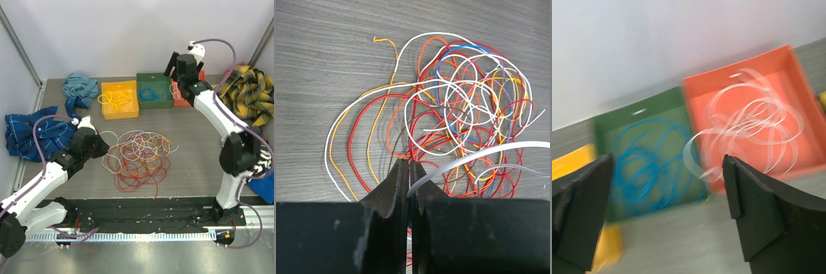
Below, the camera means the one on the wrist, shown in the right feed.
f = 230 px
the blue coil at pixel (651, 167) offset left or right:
3.6 centimetres left
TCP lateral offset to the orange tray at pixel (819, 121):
21.5 centimetres right
